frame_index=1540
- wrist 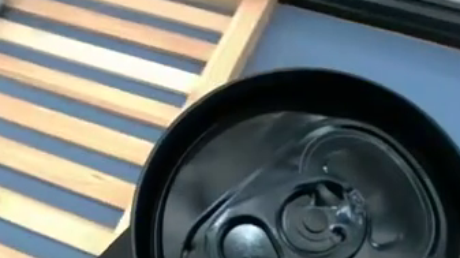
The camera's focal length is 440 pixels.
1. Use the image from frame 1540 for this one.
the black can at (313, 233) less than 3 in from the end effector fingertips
yep
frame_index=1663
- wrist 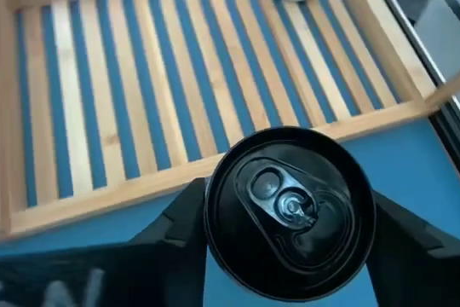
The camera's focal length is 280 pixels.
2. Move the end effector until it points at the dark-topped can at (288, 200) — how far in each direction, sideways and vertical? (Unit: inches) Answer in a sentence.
The offset is 0.2 in to the left and 0.4 in up.
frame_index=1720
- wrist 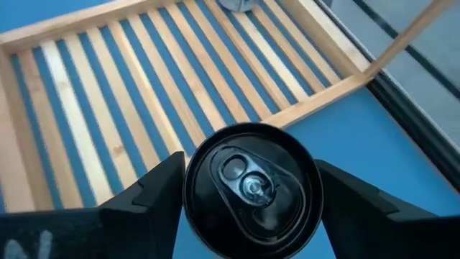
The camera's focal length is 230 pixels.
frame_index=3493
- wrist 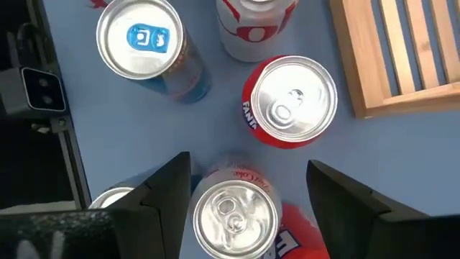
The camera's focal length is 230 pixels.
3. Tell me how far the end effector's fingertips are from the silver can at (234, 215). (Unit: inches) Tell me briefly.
Something like 2.0 in.
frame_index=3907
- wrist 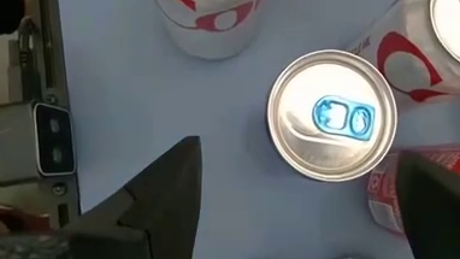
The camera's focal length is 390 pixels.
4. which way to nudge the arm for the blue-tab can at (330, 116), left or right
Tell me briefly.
Should be right.
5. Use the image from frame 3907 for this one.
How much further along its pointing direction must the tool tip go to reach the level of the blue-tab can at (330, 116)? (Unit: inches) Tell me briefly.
That'd be 1.8 in.
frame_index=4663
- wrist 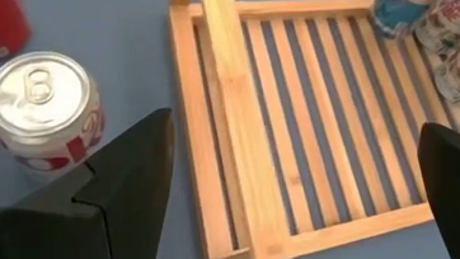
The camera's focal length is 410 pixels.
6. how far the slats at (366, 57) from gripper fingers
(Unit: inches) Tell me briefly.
roughly 14.8 in
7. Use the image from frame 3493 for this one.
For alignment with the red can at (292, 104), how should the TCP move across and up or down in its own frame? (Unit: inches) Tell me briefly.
Move 1.0 in to the right and 0.8 in up.
